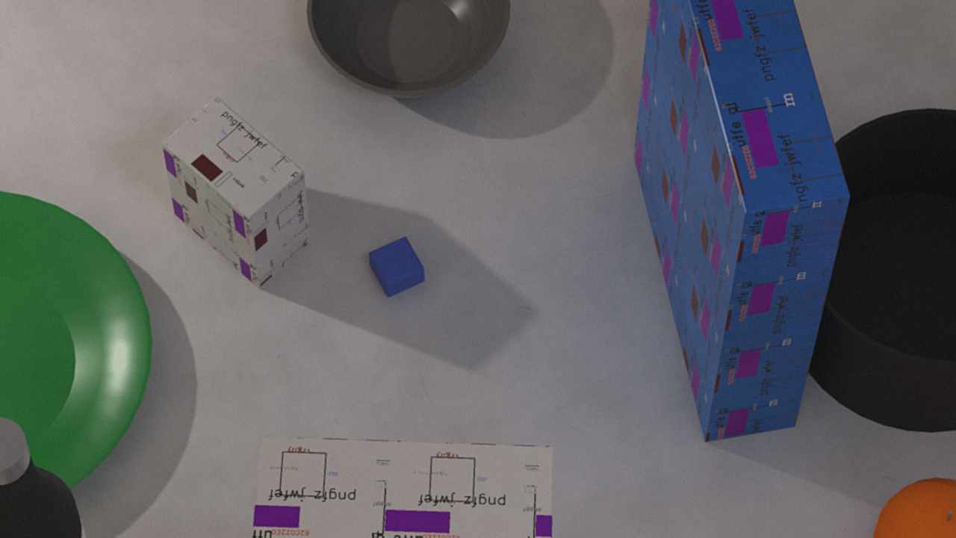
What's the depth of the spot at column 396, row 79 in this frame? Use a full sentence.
The depth of the spot at column 396, row 79 is 1.84 meters.
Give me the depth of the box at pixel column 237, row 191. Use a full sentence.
The depth of the box at pixel column 237, row 191 is 1.70 meters.
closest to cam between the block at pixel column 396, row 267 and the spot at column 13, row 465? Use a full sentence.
Of the block at pixel column 396, row 267 and the spot at column 13, row 465, the lower depth value goes to the spot at column 13, row 465.
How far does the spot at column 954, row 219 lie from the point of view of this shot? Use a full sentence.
The camera sees the spot at column 954, row 219 at a depth of 1.79 meters.
